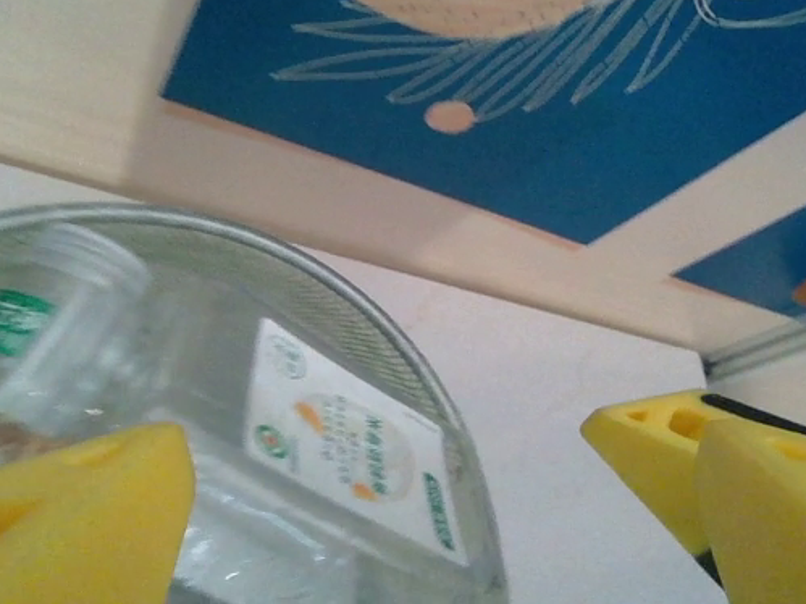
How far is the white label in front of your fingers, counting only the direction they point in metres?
0.083 meters
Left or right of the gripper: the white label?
Left
